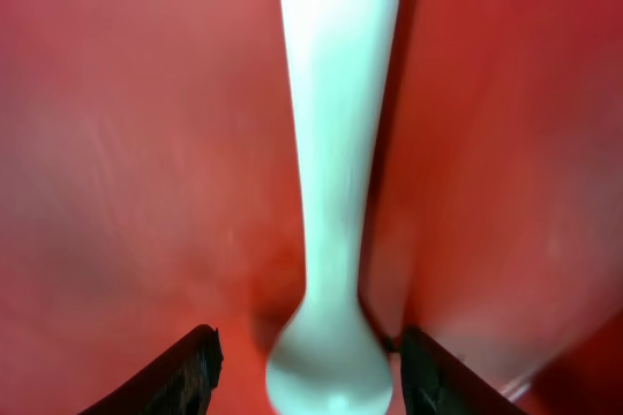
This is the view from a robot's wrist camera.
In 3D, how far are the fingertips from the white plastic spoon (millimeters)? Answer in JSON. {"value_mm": 10}
